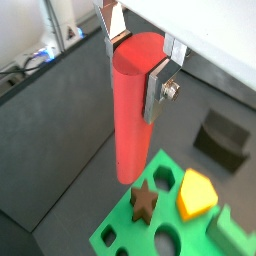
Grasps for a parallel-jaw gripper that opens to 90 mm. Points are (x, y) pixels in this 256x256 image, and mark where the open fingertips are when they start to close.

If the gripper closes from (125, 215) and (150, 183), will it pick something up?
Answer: Yes

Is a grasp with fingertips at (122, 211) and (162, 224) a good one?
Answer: Yes

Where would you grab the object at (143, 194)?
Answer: [[132, 226], [150, 183]]

